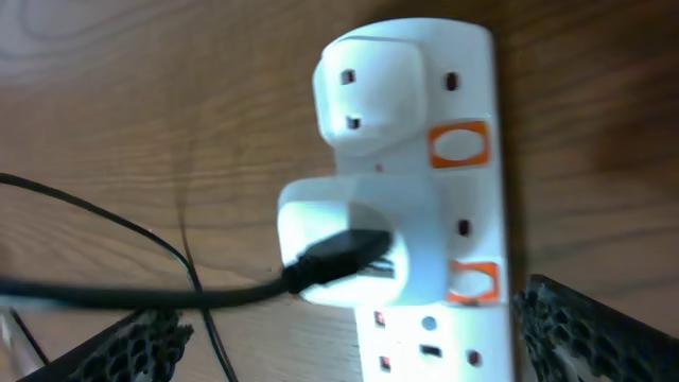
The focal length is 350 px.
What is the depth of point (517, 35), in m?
0.132
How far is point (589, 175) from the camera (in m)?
0.128
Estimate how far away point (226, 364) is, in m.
0.262
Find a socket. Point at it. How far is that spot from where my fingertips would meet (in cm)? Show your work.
Where the fingertips would meet: pixel (335, 315), depth ≈ 9.5 cm
Socket: pixel (447, 106), depth ≈ 12.6 cm
Ahead = object depth - fingertip depth = 12.6 - 9.5 = 3.1 cm
Right of the fingertips ≈ 4.1 cm
Down from the fingertips ≈ -6.5 cm
Straight-line distance = √(ahead² + right² + down²) = √(3.1² + 4.1² + (-6.5)²) = 8.3 cm
